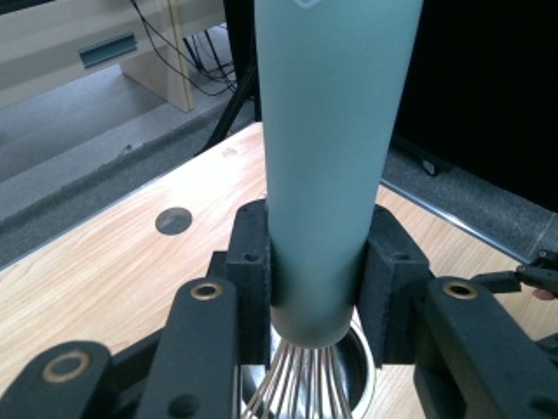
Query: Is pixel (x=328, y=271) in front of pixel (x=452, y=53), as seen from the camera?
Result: yes
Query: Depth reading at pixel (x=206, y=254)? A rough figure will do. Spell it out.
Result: eighteen inches
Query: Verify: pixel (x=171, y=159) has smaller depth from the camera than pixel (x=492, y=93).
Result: no
